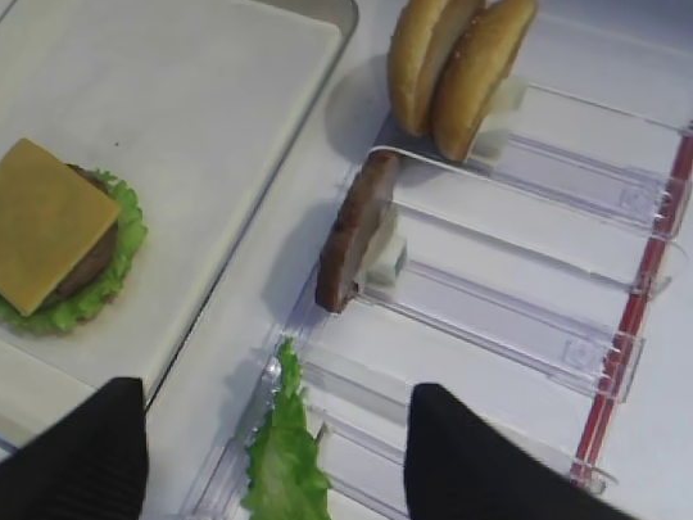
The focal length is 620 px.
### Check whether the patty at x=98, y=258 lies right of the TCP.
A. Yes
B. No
B.

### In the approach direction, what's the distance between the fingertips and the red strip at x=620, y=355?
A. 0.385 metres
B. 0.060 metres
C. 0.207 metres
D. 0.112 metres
C.

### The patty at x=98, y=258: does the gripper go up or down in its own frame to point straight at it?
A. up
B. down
B.

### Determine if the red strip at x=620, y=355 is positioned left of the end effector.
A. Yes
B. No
B.

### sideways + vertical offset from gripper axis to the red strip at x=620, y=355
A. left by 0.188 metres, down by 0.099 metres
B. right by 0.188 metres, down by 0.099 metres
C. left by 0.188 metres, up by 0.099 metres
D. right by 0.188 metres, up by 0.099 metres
B.

